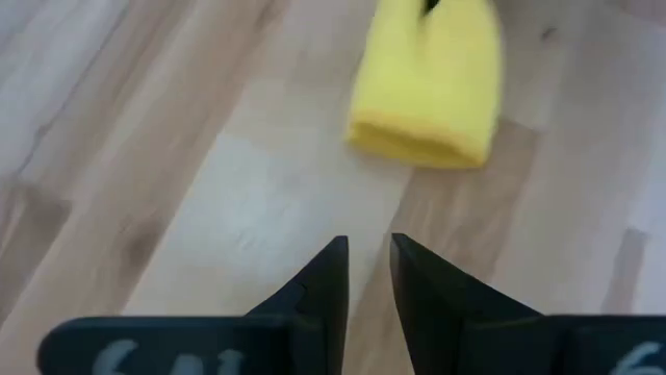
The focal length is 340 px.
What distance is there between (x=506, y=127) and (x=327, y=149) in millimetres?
82

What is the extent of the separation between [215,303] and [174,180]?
0.057 m

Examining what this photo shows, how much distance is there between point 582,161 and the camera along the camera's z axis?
148mm

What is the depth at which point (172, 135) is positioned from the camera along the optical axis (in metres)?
0.155

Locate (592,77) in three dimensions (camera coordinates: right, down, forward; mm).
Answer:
(121, -53, 157)

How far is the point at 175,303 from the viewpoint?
0.139 m

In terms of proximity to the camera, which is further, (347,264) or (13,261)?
(13,261)

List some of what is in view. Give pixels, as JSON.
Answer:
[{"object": "roll", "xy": [427, 94]}]

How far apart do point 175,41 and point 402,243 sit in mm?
150

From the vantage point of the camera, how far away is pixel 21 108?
159 mm

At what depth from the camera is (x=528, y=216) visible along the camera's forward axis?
0.144 metres

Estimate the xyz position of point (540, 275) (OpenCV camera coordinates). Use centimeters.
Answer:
(8.5, 3.5, 13.8)

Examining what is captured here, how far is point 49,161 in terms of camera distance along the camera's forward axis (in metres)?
0.153

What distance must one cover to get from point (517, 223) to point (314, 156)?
3.63 inches

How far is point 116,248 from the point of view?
144 millimetres

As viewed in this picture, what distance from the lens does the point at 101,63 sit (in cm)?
16.4

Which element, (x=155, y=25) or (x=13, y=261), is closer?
(x=13, y=261)

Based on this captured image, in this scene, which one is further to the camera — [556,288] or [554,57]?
[554,57]
